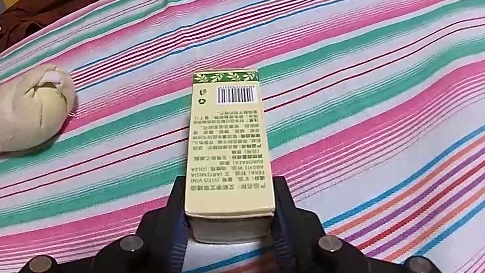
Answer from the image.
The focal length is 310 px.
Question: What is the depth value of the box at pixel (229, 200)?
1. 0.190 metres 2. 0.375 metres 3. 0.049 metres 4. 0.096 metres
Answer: 4. 0.096 metres

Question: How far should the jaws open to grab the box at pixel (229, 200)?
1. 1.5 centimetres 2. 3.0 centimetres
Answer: 2. 3.0 centimetres

